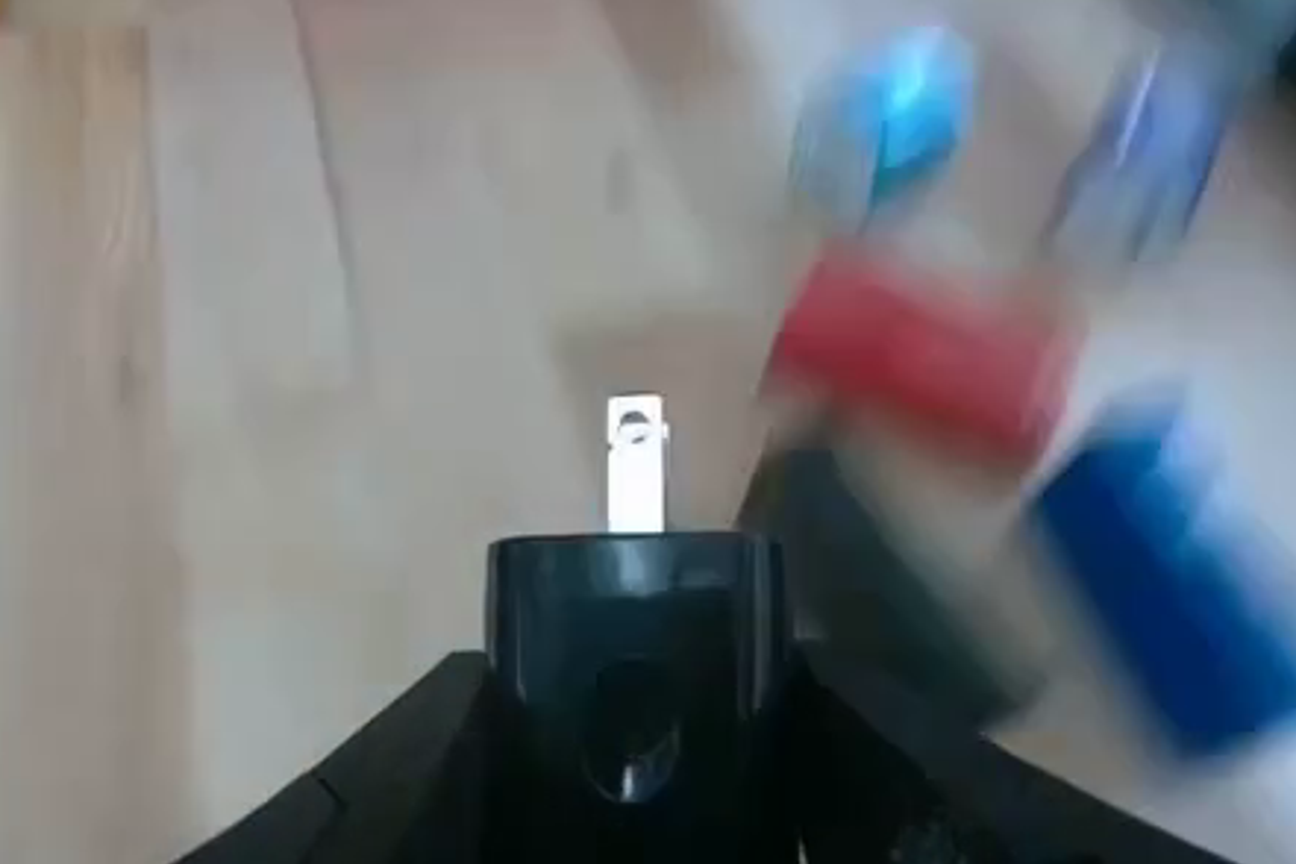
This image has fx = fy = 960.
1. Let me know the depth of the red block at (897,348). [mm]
212 mm from the camera.
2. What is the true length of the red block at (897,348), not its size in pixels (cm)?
Probably 6.1 cm.
